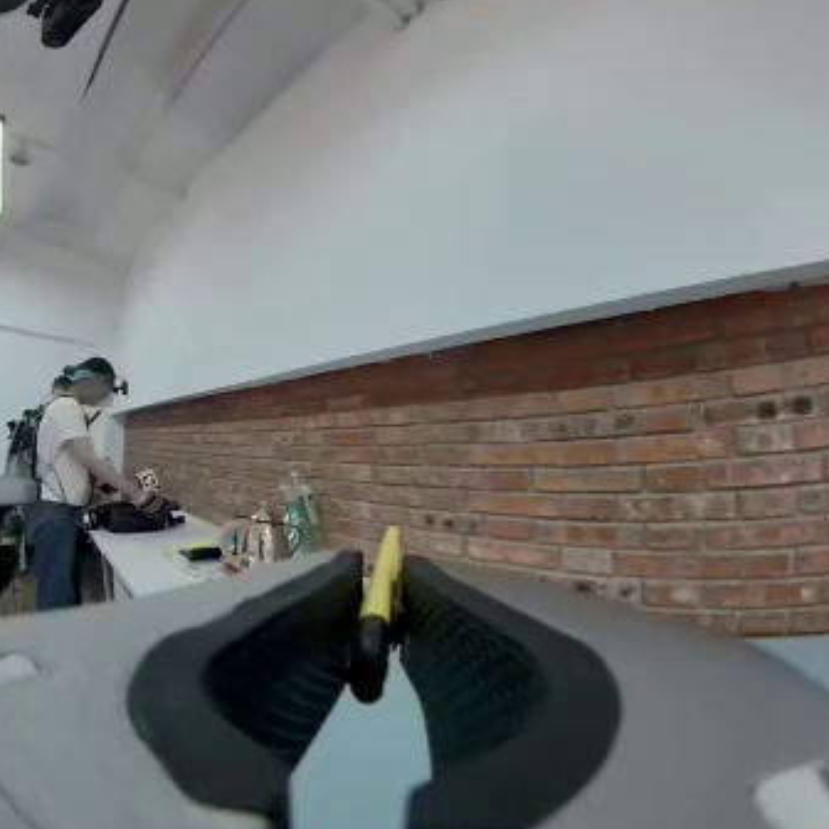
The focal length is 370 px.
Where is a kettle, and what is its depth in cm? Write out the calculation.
Pixel: (252, 541)
Opposite edges: (222, 550), (296, 528)
Size in pixels = √((296 − 222)² + (550 − 528)²) = 77 px
True size ≈ 22.7 cm
Depth = focal length × true size / size in pixels = 370 × 22.7 / 77 = 109.1 cm
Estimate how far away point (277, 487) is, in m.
1.416
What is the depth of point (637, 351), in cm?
68.3
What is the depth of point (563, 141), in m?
0.692
